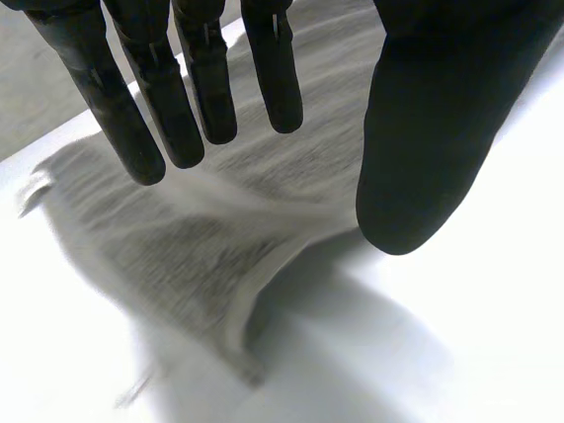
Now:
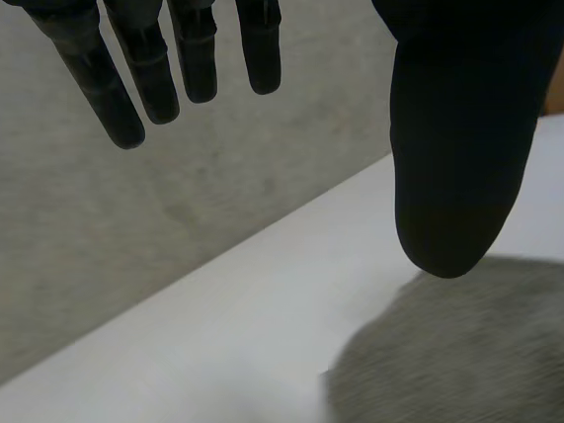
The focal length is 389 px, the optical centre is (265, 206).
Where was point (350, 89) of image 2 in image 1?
out of view
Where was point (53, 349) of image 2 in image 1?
[61, 119]
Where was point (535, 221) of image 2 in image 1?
out of view
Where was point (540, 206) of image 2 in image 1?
out of view
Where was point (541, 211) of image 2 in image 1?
out of view
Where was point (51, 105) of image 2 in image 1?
out of view
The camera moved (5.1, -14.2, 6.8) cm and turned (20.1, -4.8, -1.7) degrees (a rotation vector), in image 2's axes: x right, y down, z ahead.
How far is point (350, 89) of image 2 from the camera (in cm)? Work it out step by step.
In image 1: out of view, so can't triangulate
Depth by eye ≈ 85.0 cm
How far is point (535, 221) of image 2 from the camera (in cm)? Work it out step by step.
In image 1: out of view, so can't triangulate
Depth by eye ≈ 39.9 cm
